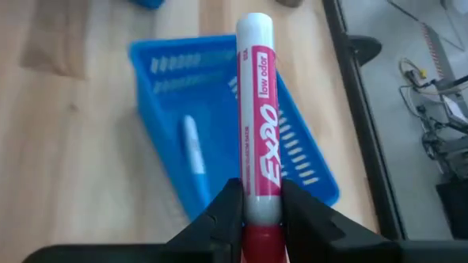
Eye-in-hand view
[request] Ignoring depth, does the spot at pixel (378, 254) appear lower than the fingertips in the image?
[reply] yes
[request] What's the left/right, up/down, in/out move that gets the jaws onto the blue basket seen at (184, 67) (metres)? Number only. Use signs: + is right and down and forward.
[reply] -0.051, -0.041, +0.114
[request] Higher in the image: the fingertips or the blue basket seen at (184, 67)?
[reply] the blue basket seen at (184, 67)
